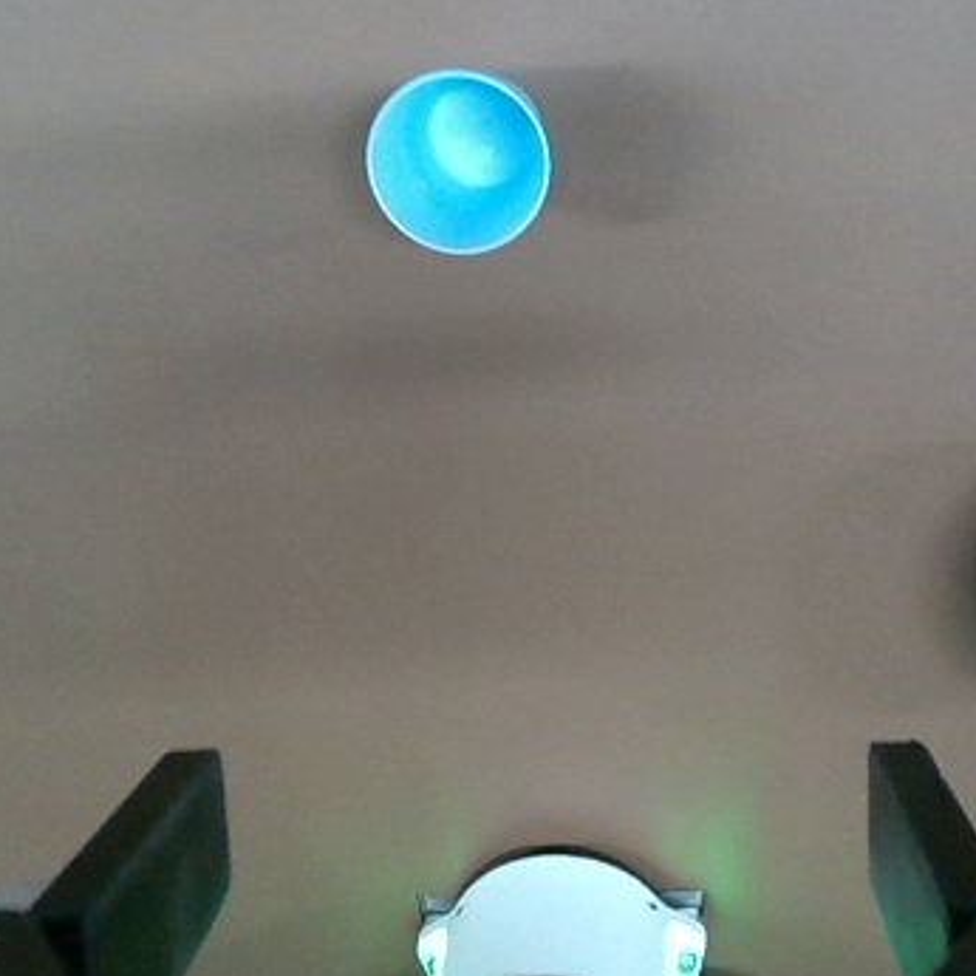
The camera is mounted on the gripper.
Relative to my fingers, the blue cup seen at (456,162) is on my left.
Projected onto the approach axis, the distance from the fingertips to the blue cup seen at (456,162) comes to 377 millimetres.
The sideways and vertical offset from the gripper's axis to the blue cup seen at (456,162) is 66 millimetres to the left and 112 millimetres up.
